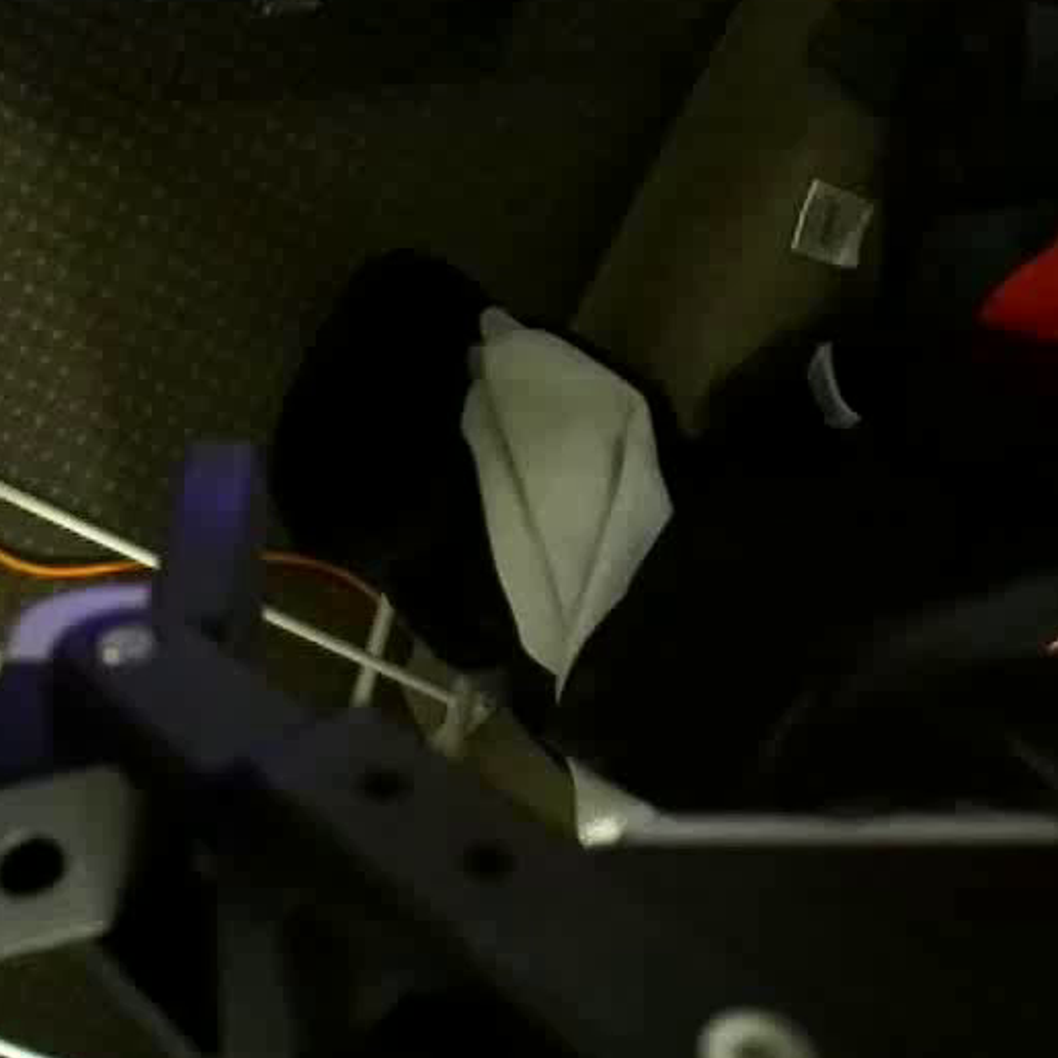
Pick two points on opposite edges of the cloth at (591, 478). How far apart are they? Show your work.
Actual span ≈ 9.7 cm
Opposite edges: (482, 506), (657, 462)
Span in the image = √((657 − 482)² + (506 − 462)²) = 180 px
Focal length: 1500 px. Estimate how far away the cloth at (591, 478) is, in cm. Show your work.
Distance from the camera = focal length × actual span / span in the image = 1500 × 9.7 / 180 = 80.8 cm
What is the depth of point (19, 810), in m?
0.11
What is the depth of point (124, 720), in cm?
10.7
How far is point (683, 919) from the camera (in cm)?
7.8
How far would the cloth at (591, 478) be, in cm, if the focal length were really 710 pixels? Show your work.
Distance from the camera = focal length × actual span / span in the image = 710 × 9.7 / 180 = 38.3 cm
